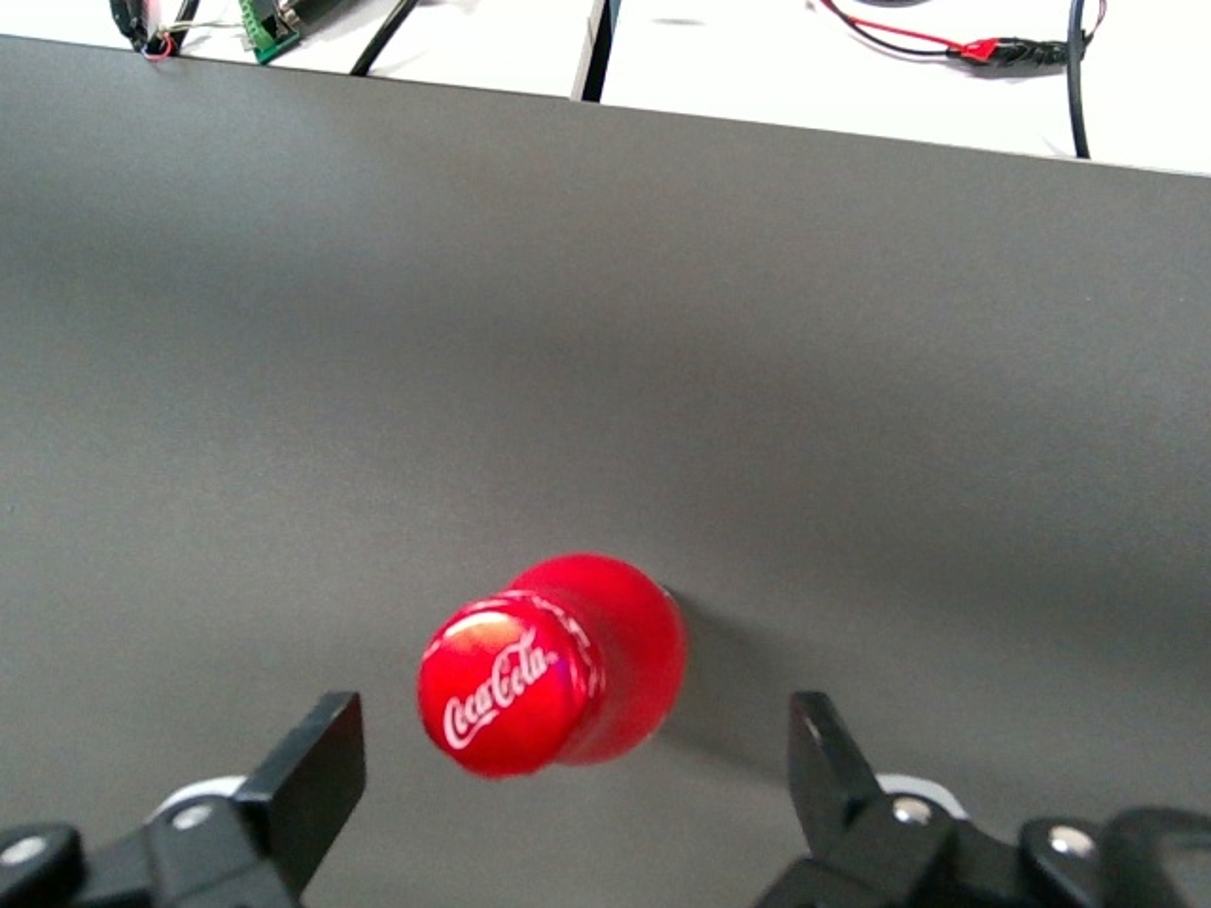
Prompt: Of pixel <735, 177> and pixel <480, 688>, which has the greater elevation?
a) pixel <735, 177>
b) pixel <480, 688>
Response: b)

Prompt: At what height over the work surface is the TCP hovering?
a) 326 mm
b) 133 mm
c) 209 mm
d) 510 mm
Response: b)

